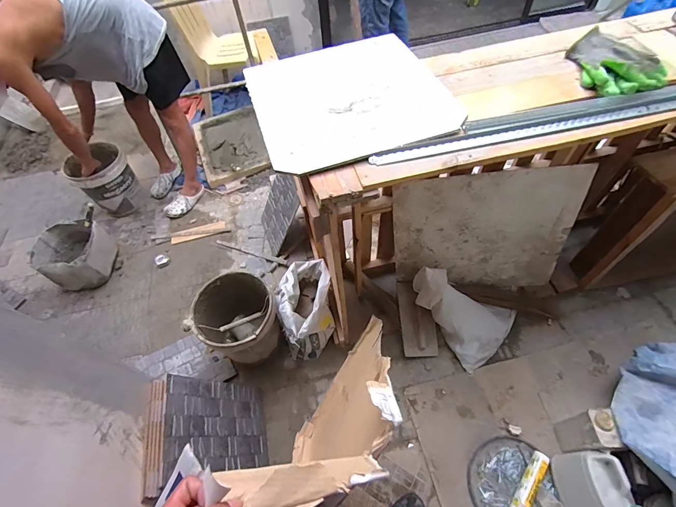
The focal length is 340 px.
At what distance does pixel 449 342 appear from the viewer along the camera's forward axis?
1.41 meters

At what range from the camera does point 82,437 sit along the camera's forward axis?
2.389 ft

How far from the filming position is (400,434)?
1251 millimetres

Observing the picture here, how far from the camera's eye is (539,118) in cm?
72.3

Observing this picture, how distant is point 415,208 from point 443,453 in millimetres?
879

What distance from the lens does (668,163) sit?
3.483 ft

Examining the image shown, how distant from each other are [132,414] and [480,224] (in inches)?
50.03

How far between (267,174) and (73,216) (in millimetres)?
1255

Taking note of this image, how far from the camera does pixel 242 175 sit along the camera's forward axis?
2.01m

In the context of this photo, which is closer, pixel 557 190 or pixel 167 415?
pixel 167 415

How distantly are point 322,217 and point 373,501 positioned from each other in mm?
1024

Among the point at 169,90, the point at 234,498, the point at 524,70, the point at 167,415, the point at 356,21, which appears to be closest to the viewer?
the point at 234,498

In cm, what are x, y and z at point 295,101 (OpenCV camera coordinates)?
(-10.2, -36.6, 81.0)

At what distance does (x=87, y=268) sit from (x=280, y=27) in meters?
1.89

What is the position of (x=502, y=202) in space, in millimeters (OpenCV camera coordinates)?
(576, -178, 1181)

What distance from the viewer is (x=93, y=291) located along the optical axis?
66.68 inches

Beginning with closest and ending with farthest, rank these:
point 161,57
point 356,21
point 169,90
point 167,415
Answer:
point 167,415, point 161,57, point 169,90, point 356,21

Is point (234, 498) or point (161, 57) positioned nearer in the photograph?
point (234, 498)

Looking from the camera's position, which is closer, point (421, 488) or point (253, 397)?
point (421, 488)

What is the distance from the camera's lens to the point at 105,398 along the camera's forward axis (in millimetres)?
828

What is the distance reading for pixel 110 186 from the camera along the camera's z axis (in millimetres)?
1744

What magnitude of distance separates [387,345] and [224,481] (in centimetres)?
112.0

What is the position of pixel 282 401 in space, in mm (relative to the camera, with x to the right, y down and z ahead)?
(-218, 587, 1338)
